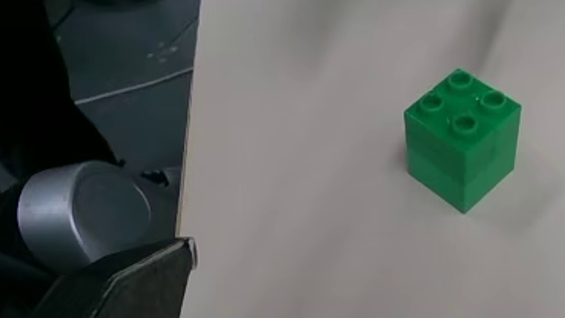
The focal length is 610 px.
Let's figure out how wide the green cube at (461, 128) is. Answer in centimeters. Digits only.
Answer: 4.5
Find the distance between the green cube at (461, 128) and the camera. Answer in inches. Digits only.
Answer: 8.2
